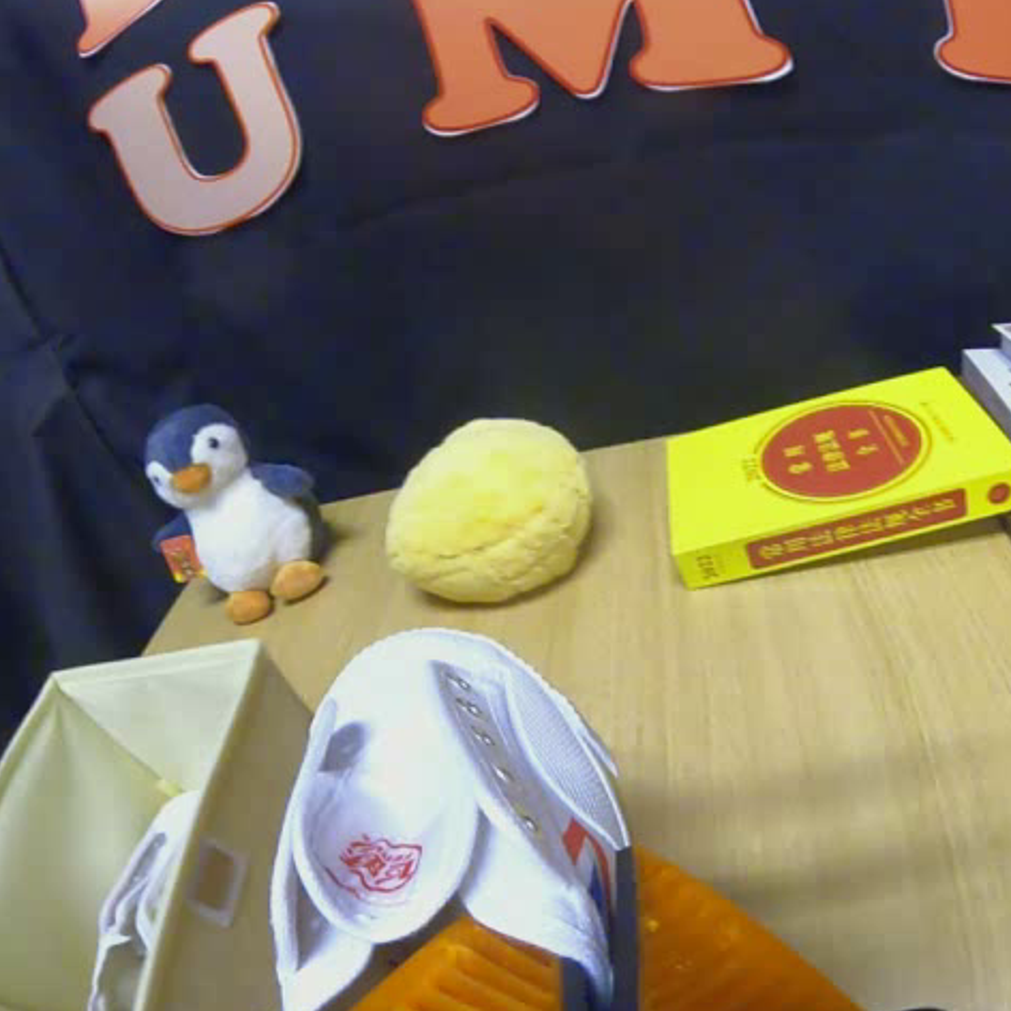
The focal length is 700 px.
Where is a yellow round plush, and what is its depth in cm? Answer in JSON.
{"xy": [495, 504], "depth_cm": 49.2}
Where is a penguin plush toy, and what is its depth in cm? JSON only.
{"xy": [247, 504], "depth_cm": 58.5}
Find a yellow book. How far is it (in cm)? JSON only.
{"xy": [847, 472], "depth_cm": 48.7}
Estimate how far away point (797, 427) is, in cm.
55.6
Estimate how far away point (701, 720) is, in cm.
40.9
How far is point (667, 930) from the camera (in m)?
0.107
